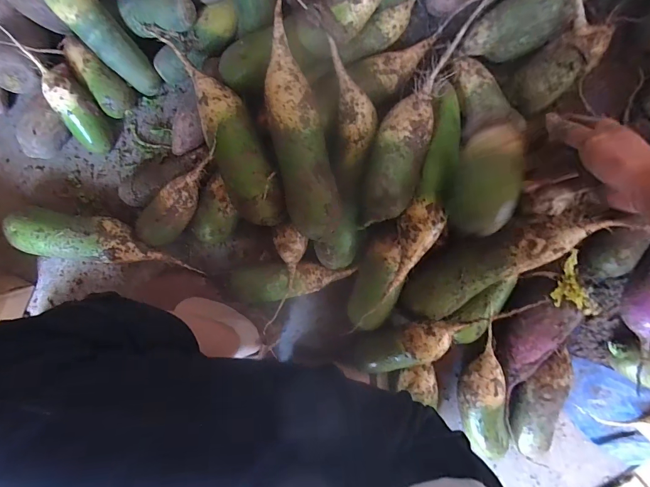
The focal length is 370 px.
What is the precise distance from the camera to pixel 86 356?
246 millimetres

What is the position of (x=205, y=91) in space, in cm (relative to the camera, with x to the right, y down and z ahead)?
(-16.0, -20.2, 46.9)

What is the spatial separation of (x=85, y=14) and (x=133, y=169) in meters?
0.22

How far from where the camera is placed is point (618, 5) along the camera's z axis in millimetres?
559

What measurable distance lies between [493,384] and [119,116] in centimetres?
69.9

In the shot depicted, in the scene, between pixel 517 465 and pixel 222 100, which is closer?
pixel 222 100

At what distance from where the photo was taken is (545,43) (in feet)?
1.76

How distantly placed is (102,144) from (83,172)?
71 millimetres

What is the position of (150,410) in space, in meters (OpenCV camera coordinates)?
(-0.147, 0.140, 0.292)

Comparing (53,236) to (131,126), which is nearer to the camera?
(53,236)

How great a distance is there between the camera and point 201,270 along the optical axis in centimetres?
59.7

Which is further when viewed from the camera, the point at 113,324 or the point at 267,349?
the point at 267,349

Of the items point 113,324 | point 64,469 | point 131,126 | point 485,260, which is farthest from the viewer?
point 131,126

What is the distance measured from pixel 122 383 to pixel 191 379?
68 mm

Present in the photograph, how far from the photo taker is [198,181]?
0.50m

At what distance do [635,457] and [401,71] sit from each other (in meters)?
0.71

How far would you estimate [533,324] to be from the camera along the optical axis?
56.4 cm

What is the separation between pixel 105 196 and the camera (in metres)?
0.58

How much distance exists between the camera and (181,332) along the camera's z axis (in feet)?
1.08

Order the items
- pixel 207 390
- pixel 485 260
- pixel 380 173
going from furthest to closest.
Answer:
pixel 485 260, pixel 380 173, pixel 207 390

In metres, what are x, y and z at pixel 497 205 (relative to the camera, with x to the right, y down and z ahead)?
(0.192, -0.043, 0.437)

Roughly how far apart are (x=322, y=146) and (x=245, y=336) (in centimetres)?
28.6

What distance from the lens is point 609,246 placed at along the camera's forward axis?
571 mm
